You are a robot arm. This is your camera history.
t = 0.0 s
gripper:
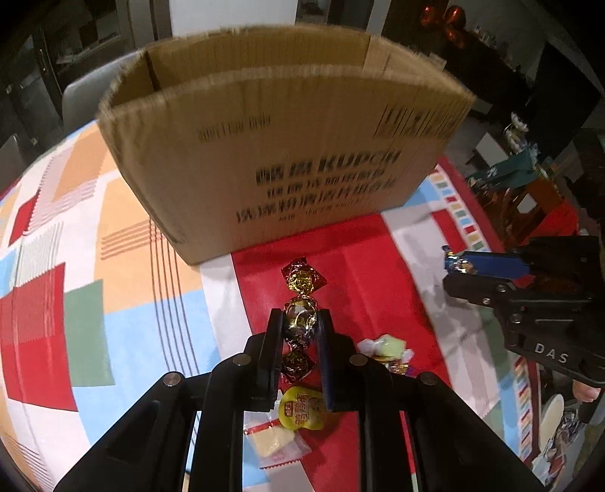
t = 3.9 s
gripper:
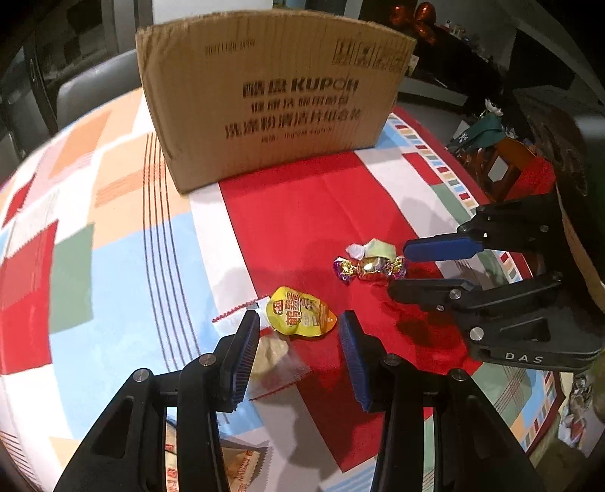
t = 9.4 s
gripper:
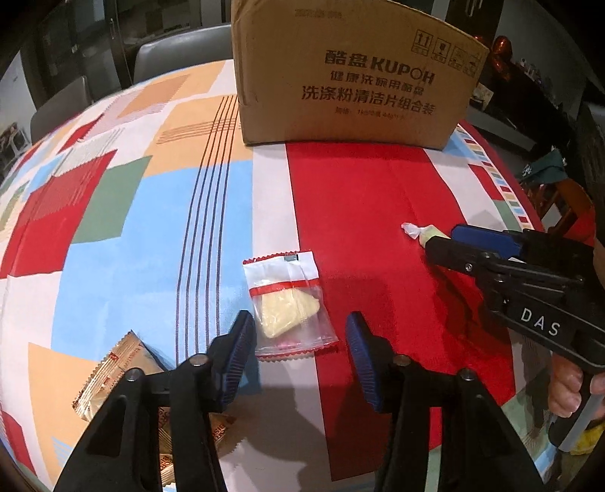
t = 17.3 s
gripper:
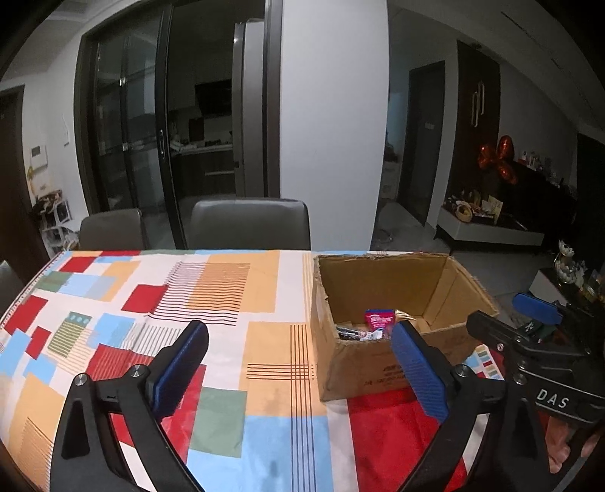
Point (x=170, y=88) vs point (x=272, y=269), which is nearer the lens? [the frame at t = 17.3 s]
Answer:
Point (x=272, y=269).
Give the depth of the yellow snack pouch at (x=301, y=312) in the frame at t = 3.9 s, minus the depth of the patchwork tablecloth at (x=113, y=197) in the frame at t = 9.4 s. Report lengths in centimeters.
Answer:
-2.7 cm.
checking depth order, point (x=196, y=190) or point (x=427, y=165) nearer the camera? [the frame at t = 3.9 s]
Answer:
Point (x=196, y=190).
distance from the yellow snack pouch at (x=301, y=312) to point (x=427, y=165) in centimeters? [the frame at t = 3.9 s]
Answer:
About 26.9 cm.
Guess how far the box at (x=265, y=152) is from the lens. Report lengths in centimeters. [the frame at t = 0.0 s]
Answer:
About 10.8 cm.
